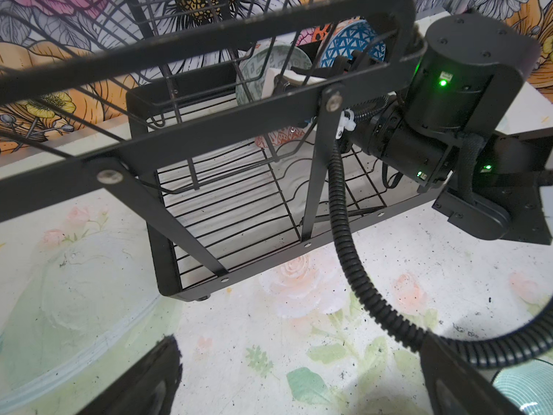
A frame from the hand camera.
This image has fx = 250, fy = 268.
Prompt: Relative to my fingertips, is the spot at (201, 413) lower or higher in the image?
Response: In the image, the spot at (201, 413) appears lower than the fingertips.

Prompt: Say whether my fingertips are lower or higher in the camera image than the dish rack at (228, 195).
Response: The fingertips are lower in the camera image.

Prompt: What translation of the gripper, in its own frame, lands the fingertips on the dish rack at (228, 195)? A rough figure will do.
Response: It's 10 centimetres left, 5 centimetres down and 26 centimetres forward.

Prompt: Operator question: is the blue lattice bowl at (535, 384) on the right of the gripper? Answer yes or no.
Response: yes

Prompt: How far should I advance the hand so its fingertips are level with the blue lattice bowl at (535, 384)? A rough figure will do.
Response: 9 centimetres more.

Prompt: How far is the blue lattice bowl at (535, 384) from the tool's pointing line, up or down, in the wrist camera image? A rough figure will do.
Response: Around 17 centimetres down, I think.

